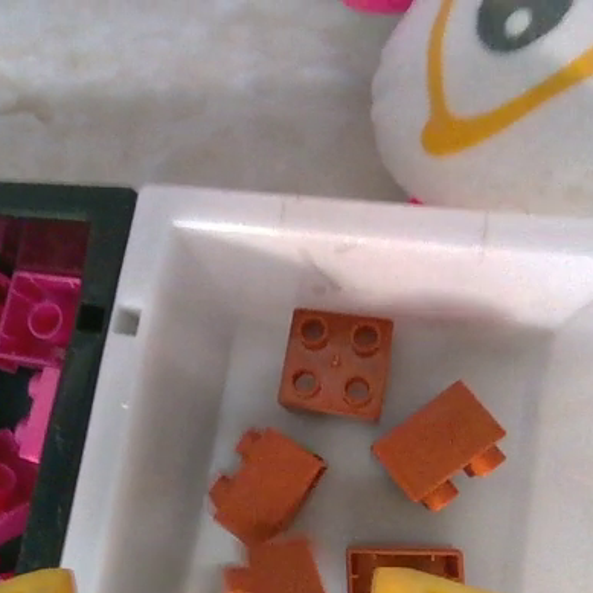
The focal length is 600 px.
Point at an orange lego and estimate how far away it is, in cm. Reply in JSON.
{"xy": [337, 354], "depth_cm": 18.4}
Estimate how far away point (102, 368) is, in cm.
14.2
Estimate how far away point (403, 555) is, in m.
0.170
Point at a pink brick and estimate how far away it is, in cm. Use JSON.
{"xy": [43, 301], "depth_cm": 21.3}
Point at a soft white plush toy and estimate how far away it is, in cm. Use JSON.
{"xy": [528, 105], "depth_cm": 14.0}
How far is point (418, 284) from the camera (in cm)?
15.1
